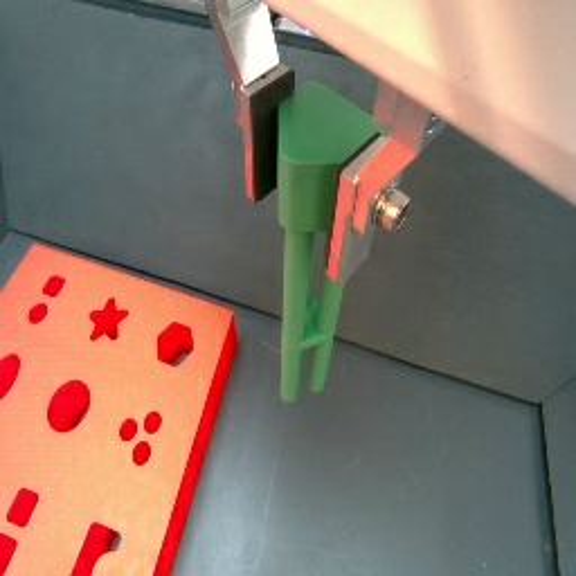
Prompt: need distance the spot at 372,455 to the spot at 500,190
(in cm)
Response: ~22.1 centimetres

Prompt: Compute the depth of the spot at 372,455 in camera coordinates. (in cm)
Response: ~33.9 centimetres

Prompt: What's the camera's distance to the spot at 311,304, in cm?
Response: ~20.6 centimetres

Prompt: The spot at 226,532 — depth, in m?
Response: ~0.309 metres

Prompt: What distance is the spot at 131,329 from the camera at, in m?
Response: ~0.335 metres

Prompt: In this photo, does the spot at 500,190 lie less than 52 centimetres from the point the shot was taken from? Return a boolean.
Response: true

